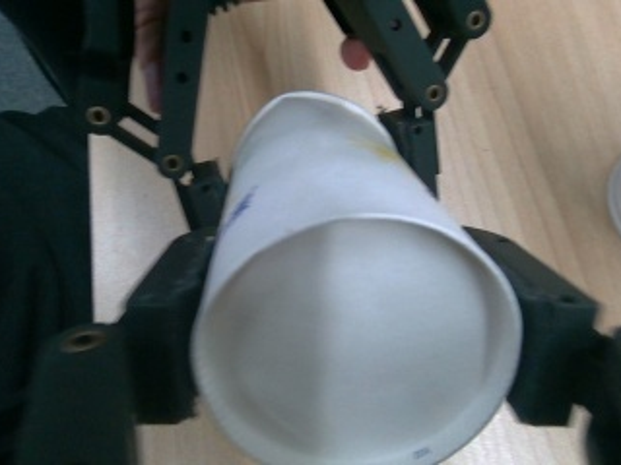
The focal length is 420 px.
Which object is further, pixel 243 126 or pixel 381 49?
pixel 243 126

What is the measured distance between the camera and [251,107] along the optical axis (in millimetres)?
229

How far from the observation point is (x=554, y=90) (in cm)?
22.8

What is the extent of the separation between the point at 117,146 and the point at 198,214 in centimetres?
12.9

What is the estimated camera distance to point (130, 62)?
110 mm

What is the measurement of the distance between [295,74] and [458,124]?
0.09m

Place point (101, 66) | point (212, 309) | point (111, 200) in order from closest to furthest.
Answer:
point (212, 309)
point (101, 66)
point (111, 200)

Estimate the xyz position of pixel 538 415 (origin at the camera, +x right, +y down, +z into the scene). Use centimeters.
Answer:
(4.0, 3.2, 7.5)

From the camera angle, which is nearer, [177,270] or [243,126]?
[177,270]

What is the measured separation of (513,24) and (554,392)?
234 millimetres

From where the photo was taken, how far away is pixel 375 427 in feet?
0.26

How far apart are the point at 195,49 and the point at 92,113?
3.2 cm

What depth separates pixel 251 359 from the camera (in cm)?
7.1

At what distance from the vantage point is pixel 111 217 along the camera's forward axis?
21.3 cm

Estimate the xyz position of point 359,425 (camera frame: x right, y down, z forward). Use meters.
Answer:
(0.009, 0.035, 0.077)

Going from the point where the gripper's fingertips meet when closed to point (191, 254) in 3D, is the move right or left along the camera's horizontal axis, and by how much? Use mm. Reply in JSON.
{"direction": "left", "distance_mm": 30}

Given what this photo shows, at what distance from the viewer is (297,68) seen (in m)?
0.23

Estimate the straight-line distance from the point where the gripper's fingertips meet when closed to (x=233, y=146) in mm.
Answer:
130

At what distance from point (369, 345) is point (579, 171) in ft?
0.65

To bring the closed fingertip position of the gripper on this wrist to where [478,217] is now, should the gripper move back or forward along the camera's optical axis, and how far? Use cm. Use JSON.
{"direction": "forward", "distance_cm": 9.7}

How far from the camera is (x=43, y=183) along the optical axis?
10.35 inches

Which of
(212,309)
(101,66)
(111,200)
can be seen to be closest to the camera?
(212,309)

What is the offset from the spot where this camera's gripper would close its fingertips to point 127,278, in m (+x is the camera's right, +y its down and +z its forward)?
(-0.096, 0.016, 0.091)

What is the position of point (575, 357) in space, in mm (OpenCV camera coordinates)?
(44, 21, 70)

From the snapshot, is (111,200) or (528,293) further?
(111,200)

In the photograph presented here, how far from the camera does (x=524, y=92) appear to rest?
0.23 meters

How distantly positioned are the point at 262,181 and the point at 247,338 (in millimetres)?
29
